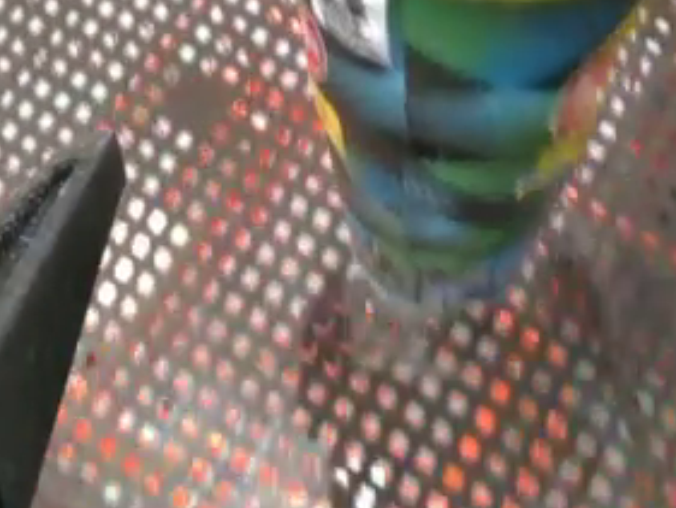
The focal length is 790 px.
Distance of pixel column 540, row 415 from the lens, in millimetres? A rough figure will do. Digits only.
259
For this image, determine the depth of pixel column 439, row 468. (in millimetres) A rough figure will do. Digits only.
257
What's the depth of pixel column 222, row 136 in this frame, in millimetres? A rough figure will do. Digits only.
294
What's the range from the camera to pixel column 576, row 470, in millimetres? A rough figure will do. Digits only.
254
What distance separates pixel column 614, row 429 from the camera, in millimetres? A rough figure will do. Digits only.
256
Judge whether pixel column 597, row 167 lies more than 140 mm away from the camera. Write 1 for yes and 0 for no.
1
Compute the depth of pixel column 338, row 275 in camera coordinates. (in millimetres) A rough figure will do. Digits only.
276
